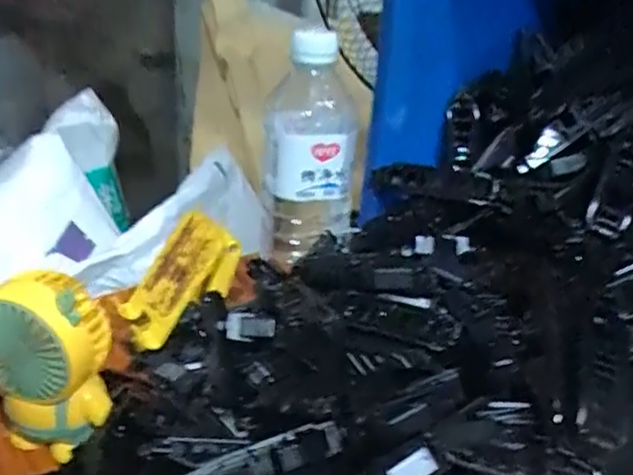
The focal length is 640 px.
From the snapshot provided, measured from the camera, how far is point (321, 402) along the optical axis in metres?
0.317

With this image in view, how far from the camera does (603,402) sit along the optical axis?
0.259 metres

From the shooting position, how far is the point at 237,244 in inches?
18.00

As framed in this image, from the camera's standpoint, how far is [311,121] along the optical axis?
0.484 meters

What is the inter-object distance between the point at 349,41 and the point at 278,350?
1.492ft

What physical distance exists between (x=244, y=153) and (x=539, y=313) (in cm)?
75.8

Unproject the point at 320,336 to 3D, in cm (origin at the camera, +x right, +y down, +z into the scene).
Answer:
(0.2, 5.0, 32.4)

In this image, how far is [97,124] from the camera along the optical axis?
1.118 meters

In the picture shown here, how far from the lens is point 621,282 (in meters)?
0.308

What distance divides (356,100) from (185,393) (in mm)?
260

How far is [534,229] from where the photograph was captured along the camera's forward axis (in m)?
0.364

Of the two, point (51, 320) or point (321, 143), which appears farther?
point (321, 143)

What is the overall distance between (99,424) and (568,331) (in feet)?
0.830

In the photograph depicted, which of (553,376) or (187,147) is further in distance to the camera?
(187,147)

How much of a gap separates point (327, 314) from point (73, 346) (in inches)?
5.08

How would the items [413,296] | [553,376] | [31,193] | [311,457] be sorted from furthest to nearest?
1. [31,193]
2. [413,296]
3. [311,457]
4. [553,376]

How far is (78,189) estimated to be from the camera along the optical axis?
96.5cm

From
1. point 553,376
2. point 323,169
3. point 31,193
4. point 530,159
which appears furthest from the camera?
point 31,193

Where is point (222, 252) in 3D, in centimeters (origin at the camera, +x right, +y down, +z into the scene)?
(-6.4, 1.0, 43.8)

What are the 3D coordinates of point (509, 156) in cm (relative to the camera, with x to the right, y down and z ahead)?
(12.8, -5.4, 42.8)

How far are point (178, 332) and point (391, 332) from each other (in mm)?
161

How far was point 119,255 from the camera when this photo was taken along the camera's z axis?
697 millimetres

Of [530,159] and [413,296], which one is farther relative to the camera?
[530,159]
